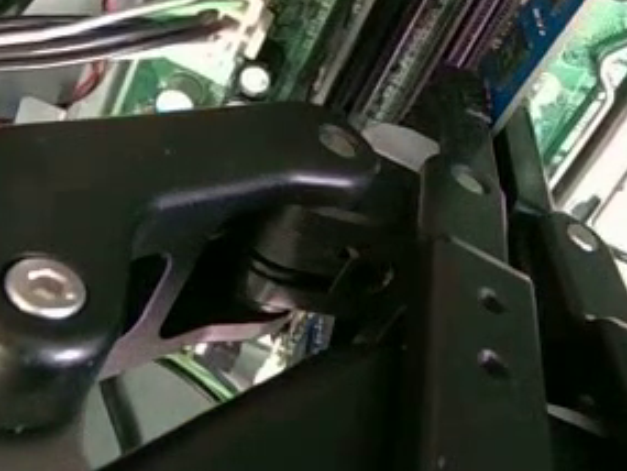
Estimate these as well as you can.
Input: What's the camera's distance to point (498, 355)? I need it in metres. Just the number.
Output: 0.087
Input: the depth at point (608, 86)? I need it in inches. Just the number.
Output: 6.9
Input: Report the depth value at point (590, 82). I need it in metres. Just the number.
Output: 0.178
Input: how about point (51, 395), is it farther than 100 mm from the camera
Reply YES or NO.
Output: NO
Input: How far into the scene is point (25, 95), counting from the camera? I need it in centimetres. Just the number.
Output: 20.6
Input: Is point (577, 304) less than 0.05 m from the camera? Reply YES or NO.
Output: NO
